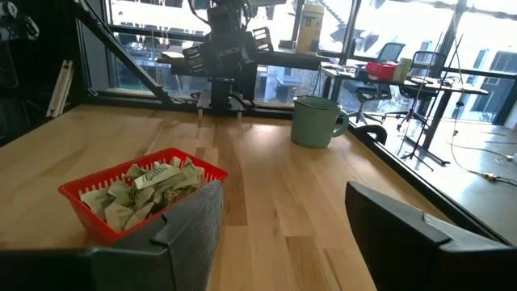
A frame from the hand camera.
> find the forward offset of the red basket at column 99, row 180 from the fingertips along the approach axis
Measure in centimeters. Roughly is fine.
Looks like 18 cm.
> Would you say the red basket at column 99, row 180 is left or right of the gripper?
Looks like left.
